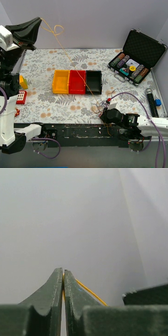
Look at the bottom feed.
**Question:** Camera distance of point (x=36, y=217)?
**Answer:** 69.6 cm

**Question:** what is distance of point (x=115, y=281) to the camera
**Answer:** 96.1 cm

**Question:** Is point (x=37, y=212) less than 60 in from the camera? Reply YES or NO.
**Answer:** YES

